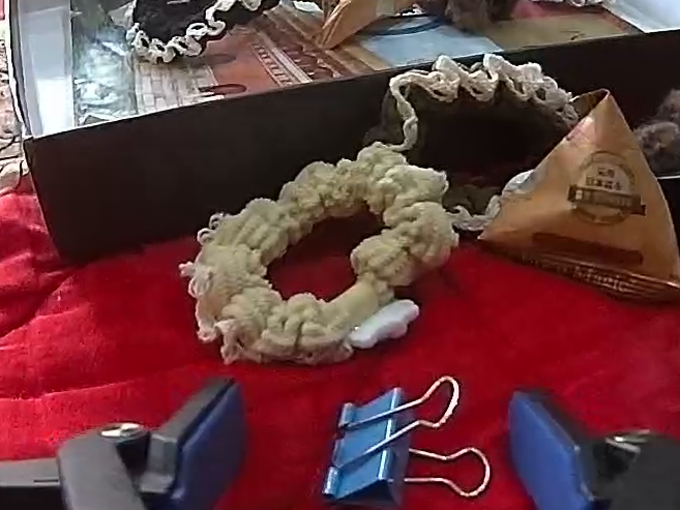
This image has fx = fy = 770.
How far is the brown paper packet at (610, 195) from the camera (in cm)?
21.0
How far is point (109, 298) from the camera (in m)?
0.195
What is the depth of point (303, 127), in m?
0.216
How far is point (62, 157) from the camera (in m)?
0.187
